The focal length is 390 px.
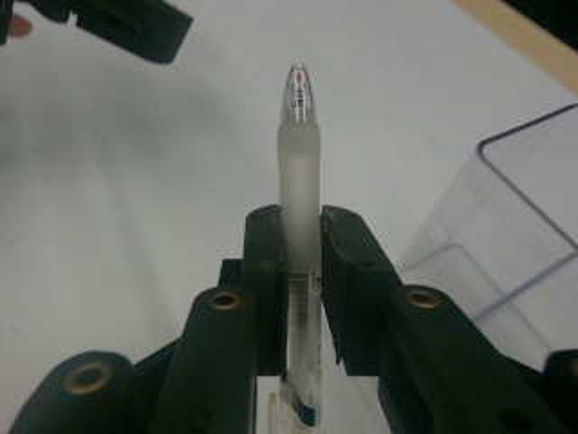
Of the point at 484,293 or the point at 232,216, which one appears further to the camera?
the point at 232,216

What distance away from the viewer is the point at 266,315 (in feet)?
0.240

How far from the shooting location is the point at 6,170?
22.4 cm

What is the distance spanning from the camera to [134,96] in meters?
0.272

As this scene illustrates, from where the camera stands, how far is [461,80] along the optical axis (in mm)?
325

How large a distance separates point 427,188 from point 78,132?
0.228m

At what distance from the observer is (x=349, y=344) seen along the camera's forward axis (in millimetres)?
77

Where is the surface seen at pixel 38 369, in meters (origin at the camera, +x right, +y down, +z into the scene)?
(-0.112, 0.068, 0.168)

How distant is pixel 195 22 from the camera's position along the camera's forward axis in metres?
0.330

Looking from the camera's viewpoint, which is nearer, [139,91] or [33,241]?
[33,241]

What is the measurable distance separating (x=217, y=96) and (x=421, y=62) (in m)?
0.175

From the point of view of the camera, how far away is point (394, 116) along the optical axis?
0.955 ft

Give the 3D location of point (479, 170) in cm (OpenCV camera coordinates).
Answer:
(6.2, -1.5, 13.1)

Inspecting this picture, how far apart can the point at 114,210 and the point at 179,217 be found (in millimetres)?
37

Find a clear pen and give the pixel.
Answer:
[297,172]

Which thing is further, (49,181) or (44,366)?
(49,181)

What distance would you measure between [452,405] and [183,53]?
0.316 metres

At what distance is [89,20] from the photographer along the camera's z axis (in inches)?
5.75
